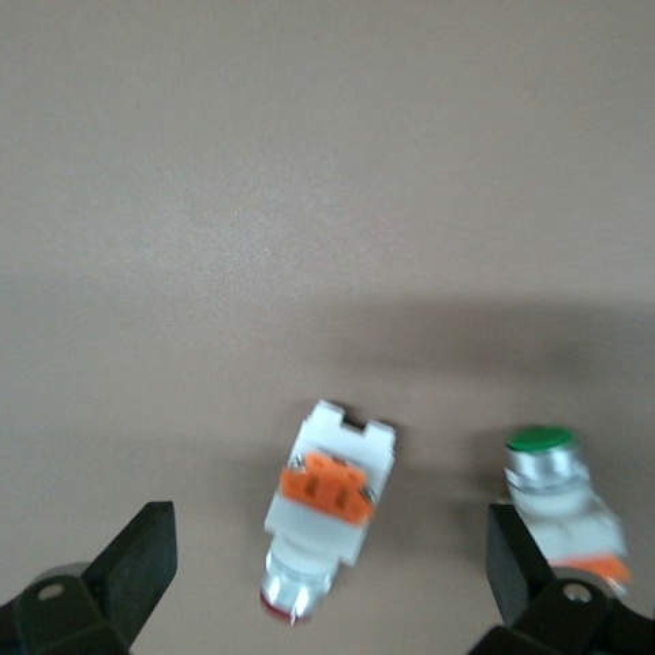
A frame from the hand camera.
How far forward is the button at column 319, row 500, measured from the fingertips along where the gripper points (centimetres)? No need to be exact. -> 4 centimetres
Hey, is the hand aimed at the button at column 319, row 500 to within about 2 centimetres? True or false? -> true
